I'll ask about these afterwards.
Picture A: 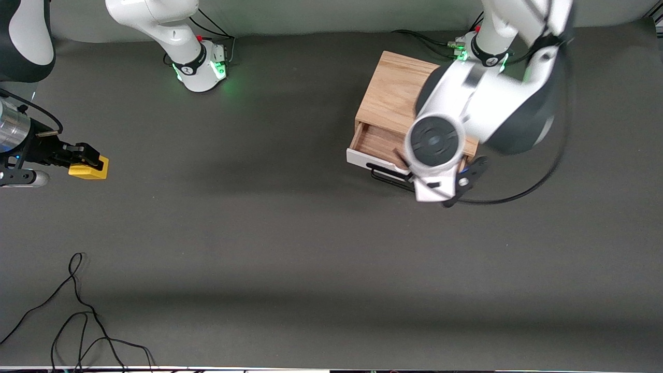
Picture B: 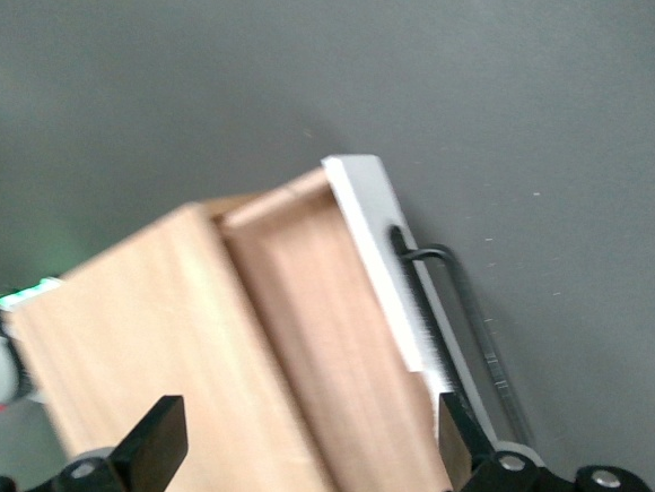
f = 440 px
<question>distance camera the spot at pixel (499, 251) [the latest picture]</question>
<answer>About 16.5 inches.</answer>
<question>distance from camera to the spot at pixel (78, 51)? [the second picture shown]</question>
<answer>About 23.4 inches from the camera.</answer>
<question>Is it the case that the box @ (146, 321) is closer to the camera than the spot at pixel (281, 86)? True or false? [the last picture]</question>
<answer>true</answer>
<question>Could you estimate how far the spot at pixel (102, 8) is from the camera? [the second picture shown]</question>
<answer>It's 22.2 inches away.</answer>
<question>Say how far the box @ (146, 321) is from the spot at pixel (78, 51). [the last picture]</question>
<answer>About 17.9 inches apart.</answer>
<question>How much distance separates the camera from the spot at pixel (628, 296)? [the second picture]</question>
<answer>Depth: 15.0 inches.</answer>
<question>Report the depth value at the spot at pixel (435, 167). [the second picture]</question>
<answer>Roughly 16.9 inches.</answer>
